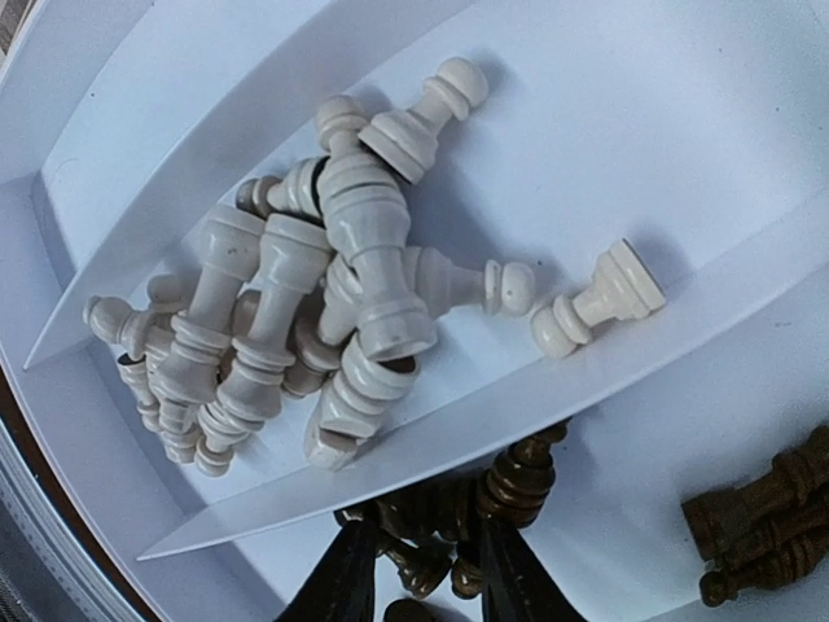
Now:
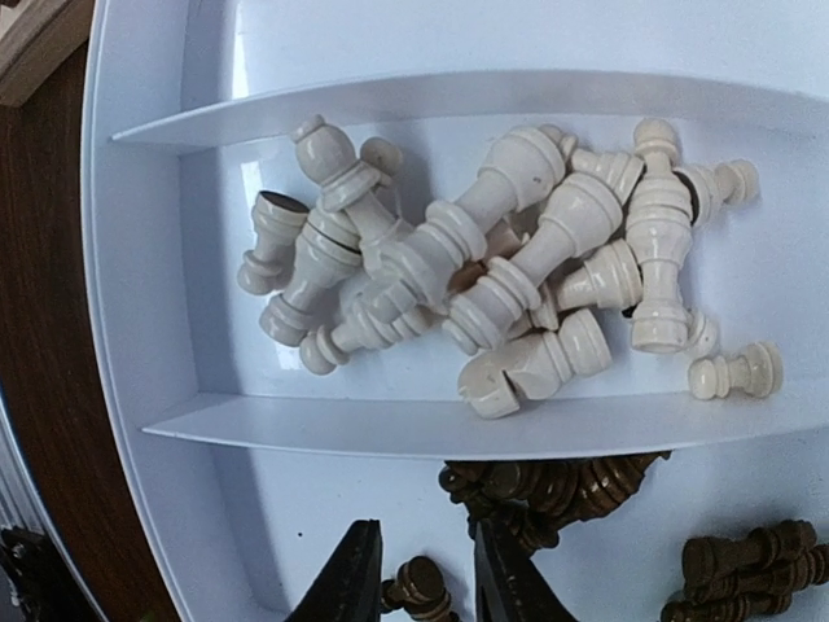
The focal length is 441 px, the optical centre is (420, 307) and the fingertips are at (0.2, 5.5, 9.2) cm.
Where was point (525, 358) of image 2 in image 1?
[325, 407]
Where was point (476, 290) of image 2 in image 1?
[229, 376]
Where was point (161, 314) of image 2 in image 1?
[123, 470]
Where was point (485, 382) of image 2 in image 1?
[310, 441]
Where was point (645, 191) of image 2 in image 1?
[320, 191]
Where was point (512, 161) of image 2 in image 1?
[205, 249]
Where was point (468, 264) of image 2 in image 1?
[224, 353]
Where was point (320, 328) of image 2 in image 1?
[198, 441]
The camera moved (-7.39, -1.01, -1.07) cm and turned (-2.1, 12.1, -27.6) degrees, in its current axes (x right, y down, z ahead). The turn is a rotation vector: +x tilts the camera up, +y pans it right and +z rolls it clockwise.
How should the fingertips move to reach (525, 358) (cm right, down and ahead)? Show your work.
In image 1: (325, 407)
Lens distortion: small
Without the rotation = (325, 407) rotated by (2.1, -12.1, 27.6) degrees = (190, 316)
Disparity in x = 190 - 525 = -335 px
Pixels from centre = 190 - 420 = -230 px
Depth = (focal length · move right - pixels from centre · move ahead) / disparity = (441 · (-7.39) - (-230) · (-1.07)) / (-335) = (-3258.99 - 246.1) / (-335) = -3505.09 / (-335) = 10.5 cm
Right of the camera = (x - centre x) · depth / focal length = (525 - 420) · 10.5 / 441 = 2.5 cm
Down from the camera = (y - centre y) · depth / focal length = (358 - 307) · 10.5 / 441 = 1.2 cm
From the fingertips = (right, down, depth) - fingertips = (2.5, 1.2, 10.5) - (0.2, 5.5, 9.2) = (2.3, -4.3, 1.3) cm
Between the fingers? no
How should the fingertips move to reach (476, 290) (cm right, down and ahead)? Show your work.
In image 1: (229, 376)
Lens distortion: small
Without the rotation = (229, 376) rotated by (2.1, -12.1, 27.6) degrees = (101, 235)
Disparity in x = 101 - 476 = -375 px
Pixels from centre = 101 - 420 = -319 px
Depth = (focal length · move right - pixels from centre · move ahead) / disparity = (441 · (-7.39) - (-319) · (-1.07)) / (-375) = (-3258.99 - 341.33) / (-375) = -3600.32 / (-375) = 9.6 cm
Right of the camera = (x - centre x) · depth / focal length = (476 - 420) · 9.6 / 441 = 1.2 cm
Down from the camera = (y - centre y) · depth / focal length = (290 - 307) · 9.6 / 441 = -0.4 cm
From the fingertips = (right, down, depth) - fingertips = (1.2, -0.4, 9.6) - (0.2, 5.5, 9.2) = (1.0, -5.9, 0.4) cm
Between the fingers? no
